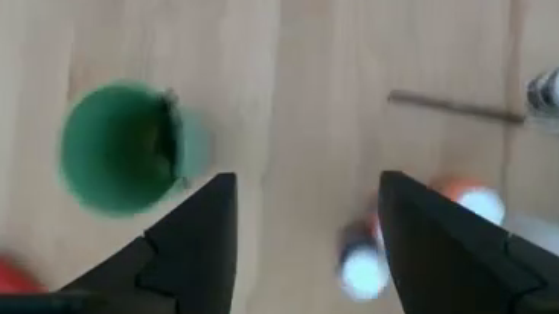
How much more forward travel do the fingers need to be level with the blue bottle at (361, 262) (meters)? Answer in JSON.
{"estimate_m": 0.155}
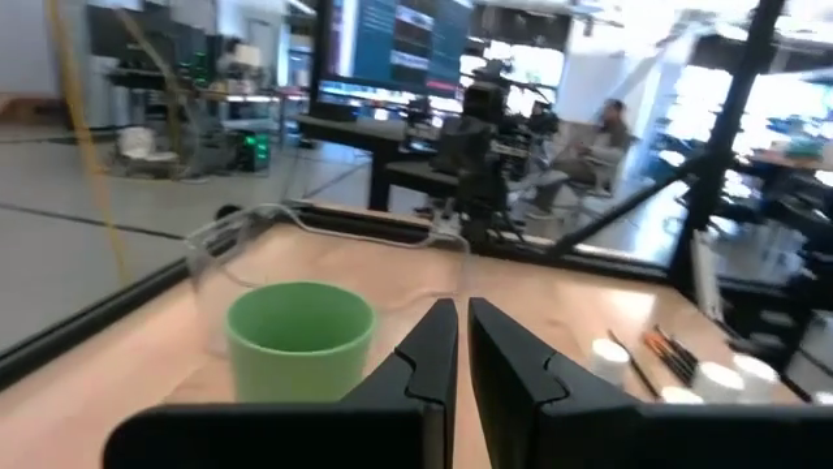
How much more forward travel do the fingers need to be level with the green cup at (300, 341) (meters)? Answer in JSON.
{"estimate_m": 0.145}
